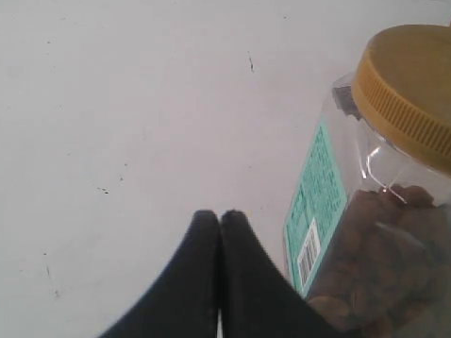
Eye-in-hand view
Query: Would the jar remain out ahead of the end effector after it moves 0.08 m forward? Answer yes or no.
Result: No
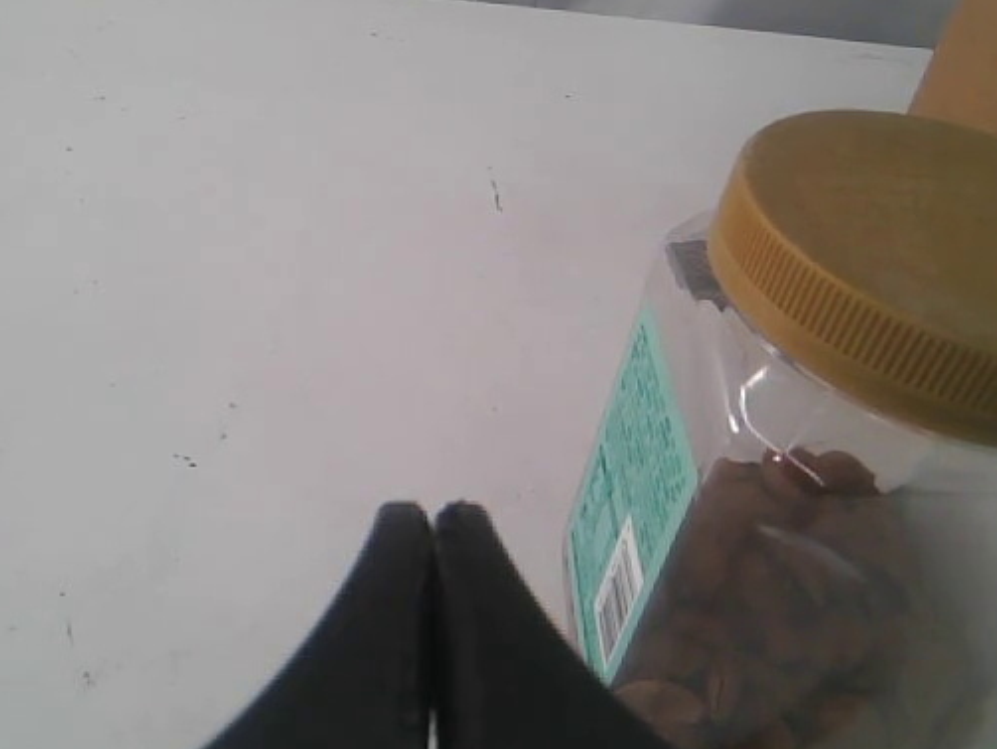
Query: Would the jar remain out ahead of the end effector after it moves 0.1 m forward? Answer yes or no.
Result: No
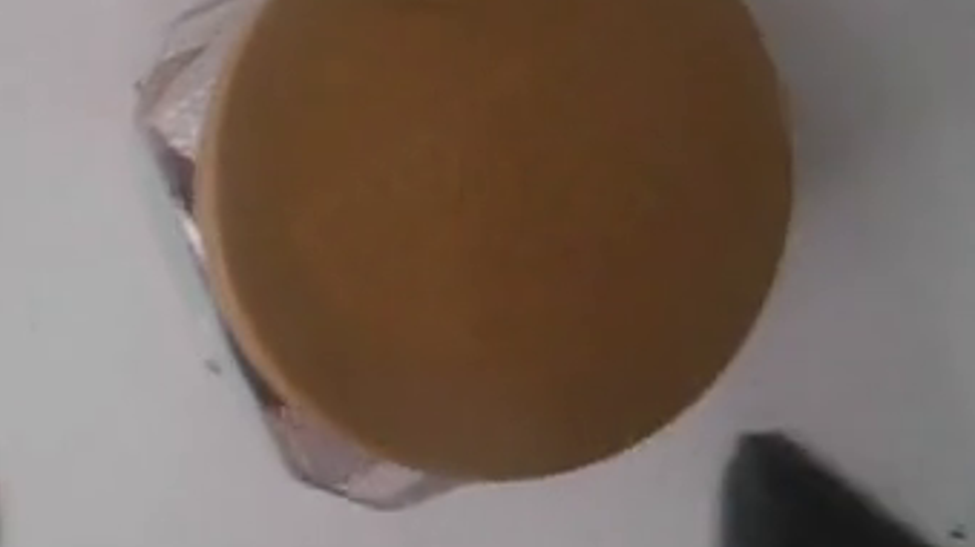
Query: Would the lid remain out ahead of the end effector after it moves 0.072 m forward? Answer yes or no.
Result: Yes
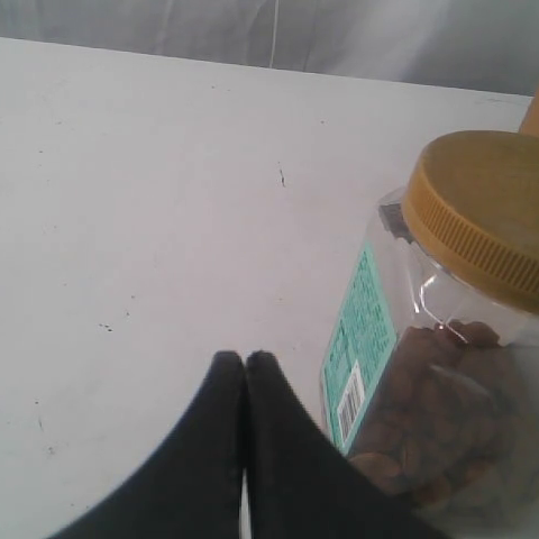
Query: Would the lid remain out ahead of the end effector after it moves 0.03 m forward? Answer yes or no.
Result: Yes
